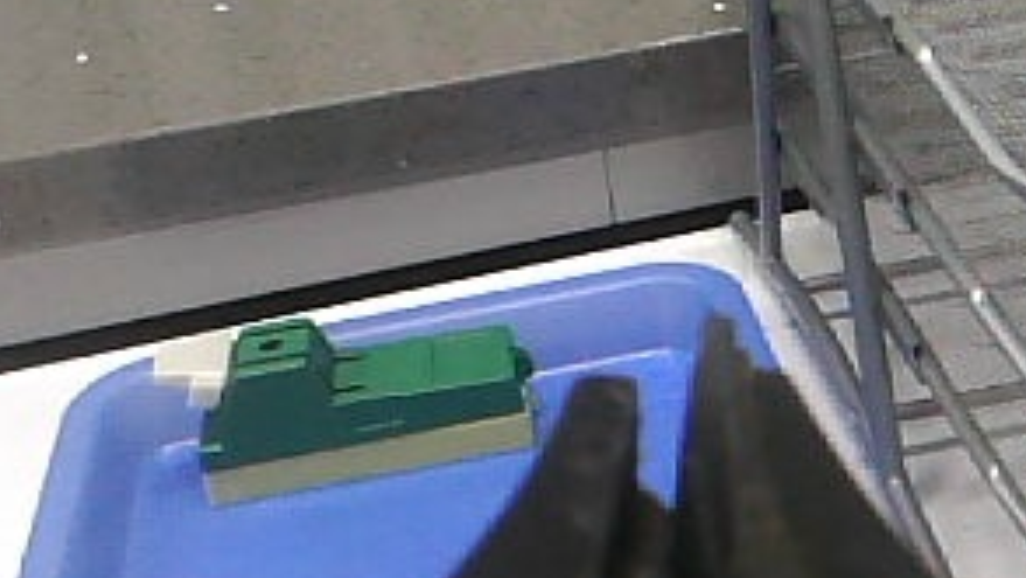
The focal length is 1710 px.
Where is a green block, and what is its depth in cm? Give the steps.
Position in the image: (309, 411)
Endpoints: (204, 421), (527, 359)
Size in the image = √((527 - 204)² + (421 - 359)²) = 329 px
True size ≈ 11.6 cm
Distance = focal length · true size / size in the image = 1710 · 11.6 / 329 = 60.3 cm
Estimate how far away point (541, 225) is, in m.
0.77
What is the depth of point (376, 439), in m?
0.62
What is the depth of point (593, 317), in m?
0.68
